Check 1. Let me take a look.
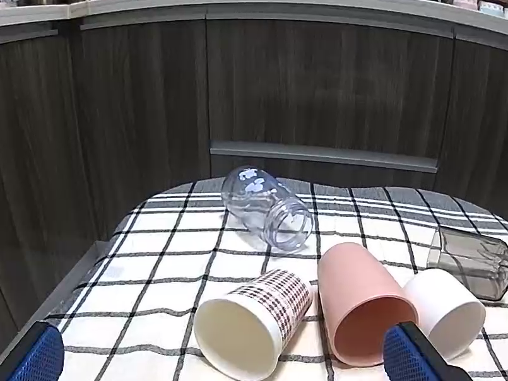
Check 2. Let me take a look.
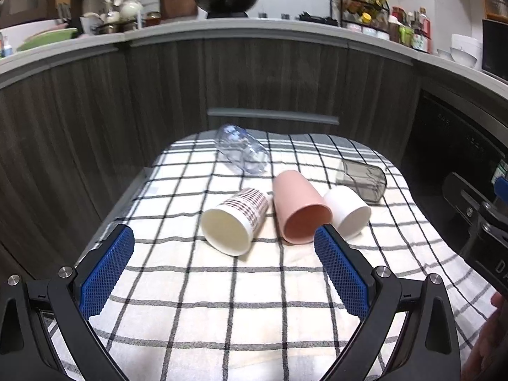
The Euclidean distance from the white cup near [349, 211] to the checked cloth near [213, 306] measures 20.5 cm.
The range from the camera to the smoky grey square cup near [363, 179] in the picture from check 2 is 32.5 cm.
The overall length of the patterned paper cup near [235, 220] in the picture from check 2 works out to 9.6 cm.
